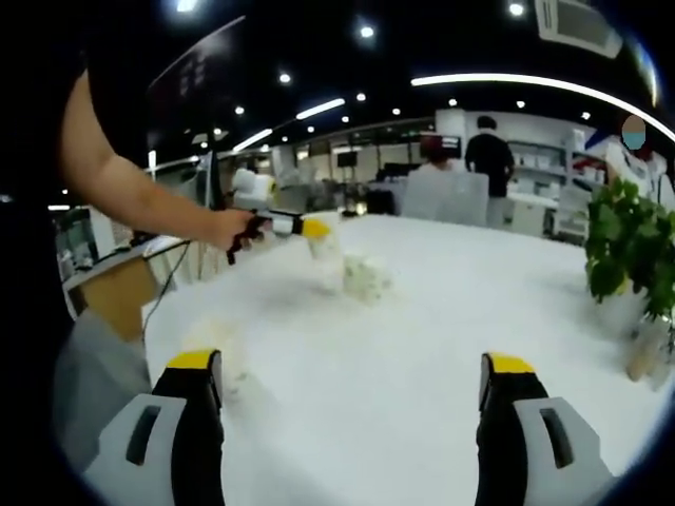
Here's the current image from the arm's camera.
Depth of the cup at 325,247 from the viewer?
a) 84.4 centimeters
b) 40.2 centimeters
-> b) 40.2 centimeters
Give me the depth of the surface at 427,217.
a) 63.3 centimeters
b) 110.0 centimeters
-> b) 110.0 centimeters
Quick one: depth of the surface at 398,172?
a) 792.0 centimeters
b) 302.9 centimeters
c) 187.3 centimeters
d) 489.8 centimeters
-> d) 489.8 centimeters
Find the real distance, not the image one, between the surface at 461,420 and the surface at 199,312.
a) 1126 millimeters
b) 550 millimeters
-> b) 550 millimeters
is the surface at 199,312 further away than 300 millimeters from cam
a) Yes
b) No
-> a) Yes
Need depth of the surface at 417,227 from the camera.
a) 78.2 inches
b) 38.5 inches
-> b) 38.5 inches
